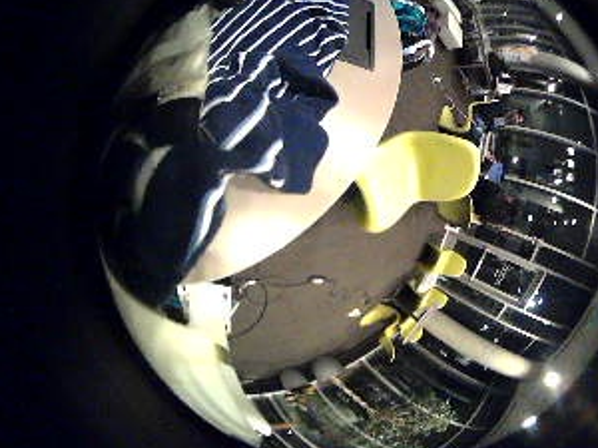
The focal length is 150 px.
Which of the spot at (355, 229) or the spot at (383, 253) is the shorter distance from the camera?
Answer: the spot at (355, 229)
For this image, determine the depth of the spot at (311, 192). Use centimeters.
Answer: roughly 26 cm
Is the spot at (292, 303) less than 300 cm from the camera? (Y/N)
Answer: Y
How far from the camera would you say the spot at (387, 323) is? Use centimeters.
Answer: roughly 247 cm
The spot at (401, 291) or the spot at (489, 116): which one is farther away from the camera?
Answer: the spot at (401, 291)
